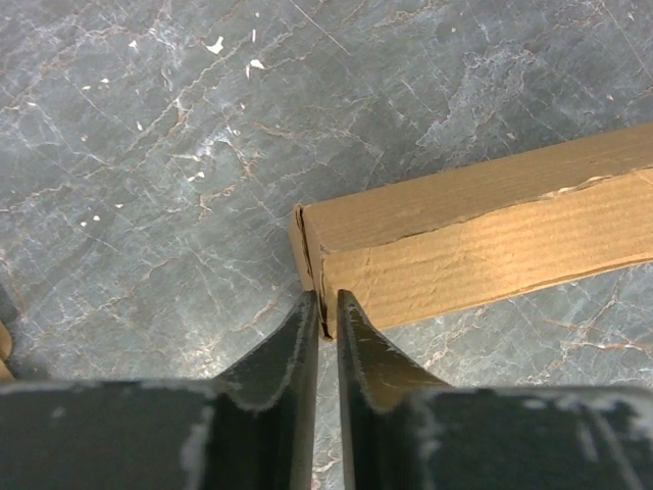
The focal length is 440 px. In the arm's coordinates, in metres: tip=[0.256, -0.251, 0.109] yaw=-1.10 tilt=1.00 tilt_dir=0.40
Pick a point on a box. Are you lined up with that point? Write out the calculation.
Box: pixel (444, 242)
Spot straight below the gripper: (326, 301)
Offset right in the picture: about 0.044 m
Offset up in the picture: about 0.021 m
Picture right, in the arm's axes = (cos(yaw), sin(yaw)) = (cos(-1.10), sin(-1.10)) = (0.454, -0.891)
Picture up, in the arm's axes = (-sin(yaw), cos(yaw)) = (0.891, 0.454)
Move = offset right * picture right + offset up * picture up = 0.044 * (0.454, -0.891) + 0.021 * (0.891, 0.454) = (0.039, -0.030) m
New position = tip + move = (0.256, -0.251) + (0.039, -0.030) = (0.295, -0.281) m
Length of the move = sqrt(0.039^2 + (-0.030)^2) = 0.049 m
Lined up (within 0.02 m)? 0.049 >= 0.02, so no
